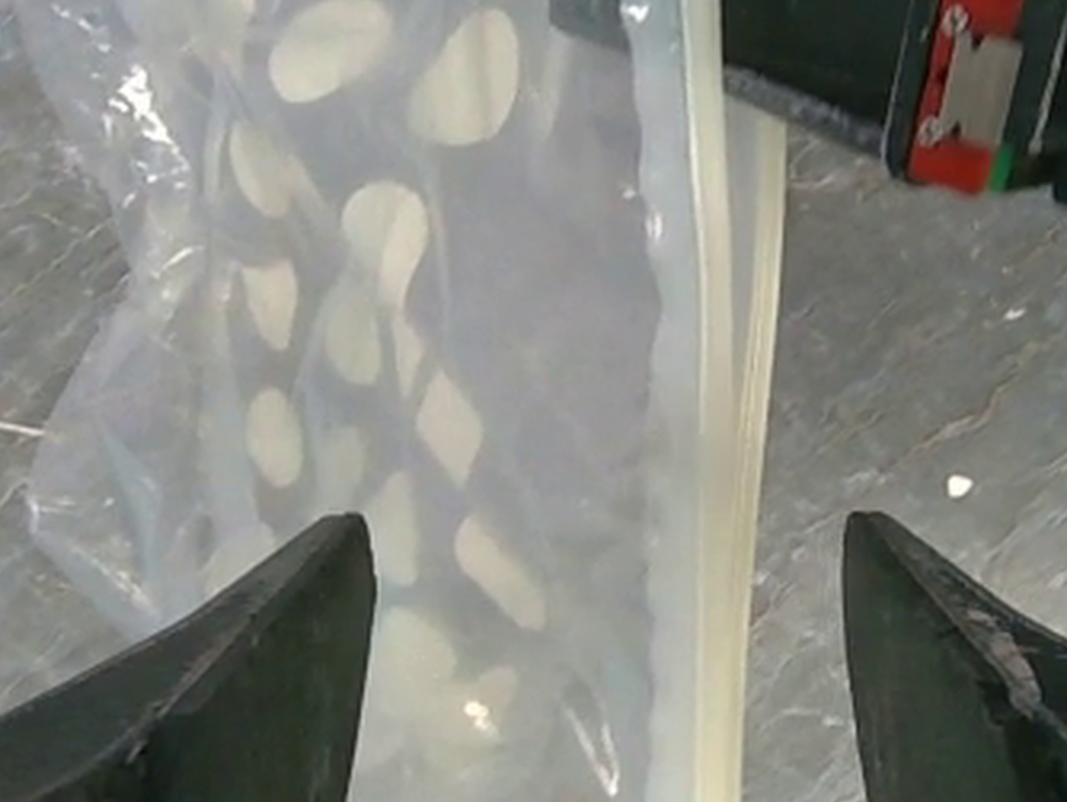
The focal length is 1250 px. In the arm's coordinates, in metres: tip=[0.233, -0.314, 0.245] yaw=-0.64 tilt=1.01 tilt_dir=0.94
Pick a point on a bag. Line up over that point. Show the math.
Bag: pixel (455, 247)
Spot straight below the gripper: (621, 542)
Offset right in the image ≈ -0.048 m
Offset up in the image ≈ 0.086 m
Image right, in the arm's axes = (cos(yaw), sin(yaw)) = (cos(-0.64), sin(-0.64)) = (0.802, -0.597)
Image up, in the arm's axes = (-sin(yaw), cos(yaw)) = (0.597, 0.802)
Move = offset right × image right + offset up × image up = -0.048 × (0.802, -0.597) + 0.086 × (0.597, 0.802) = (0.013, 0.098) m
Goal = tip + move = (0.233, -0.314) + (0.013, 0.098) = (0.246, -0.216) m
Distance to move = √(0.013² + 0.098²) = 0.099 m
Lined up already (within 0.02 m)? 0.099 ≥ 0.02, so no
